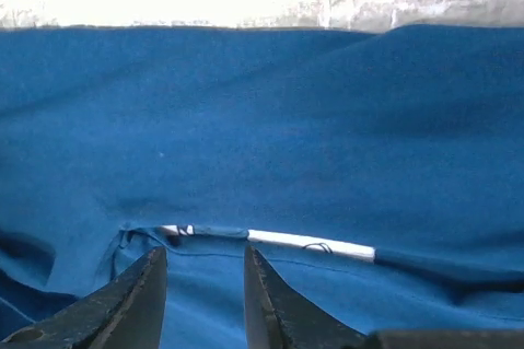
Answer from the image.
distance, fingertips to the blue cloth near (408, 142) (millimetres): 99
